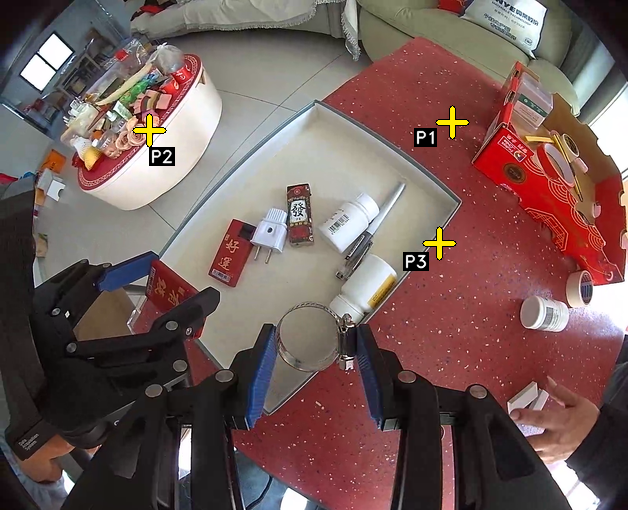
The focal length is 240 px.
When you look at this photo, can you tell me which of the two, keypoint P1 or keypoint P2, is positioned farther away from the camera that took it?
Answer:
Keypoint P2.
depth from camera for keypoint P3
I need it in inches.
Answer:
9.6 inches.
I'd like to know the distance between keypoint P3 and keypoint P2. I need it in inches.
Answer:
35.9 inches.
